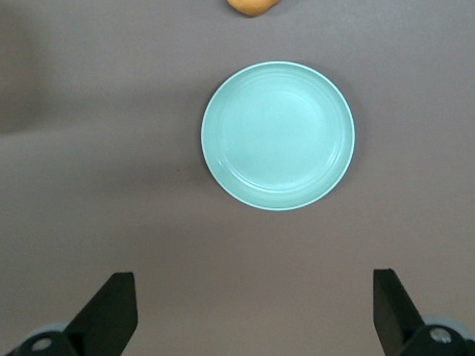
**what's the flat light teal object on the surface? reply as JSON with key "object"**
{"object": "plate"}

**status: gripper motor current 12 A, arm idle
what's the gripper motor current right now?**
The gripper motor current is 12 A.

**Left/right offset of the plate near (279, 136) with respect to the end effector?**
right by 0.2cm

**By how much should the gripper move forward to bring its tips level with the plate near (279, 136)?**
37.8cm

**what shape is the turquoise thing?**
round

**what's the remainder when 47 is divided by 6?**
5

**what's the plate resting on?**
The plate is resting on a plain greyish-brown surface.

